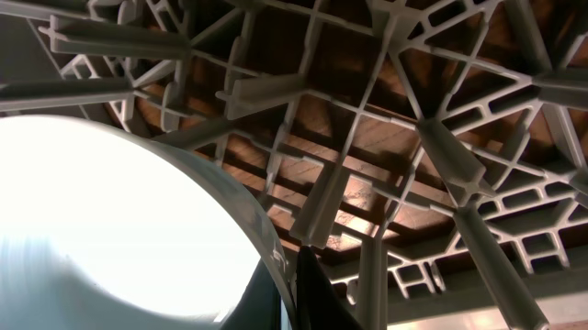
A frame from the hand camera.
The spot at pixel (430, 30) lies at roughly 5.5 in from the camera.
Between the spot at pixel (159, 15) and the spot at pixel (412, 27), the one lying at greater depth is the spot at pixel (159, 15).
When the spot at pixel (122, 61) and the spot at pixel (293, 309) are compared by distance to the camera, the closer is the spot at pixel (293, 309).
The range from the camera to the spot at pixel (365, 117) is 6.7 in.
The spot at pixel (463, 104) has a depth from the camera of 5.8 in.
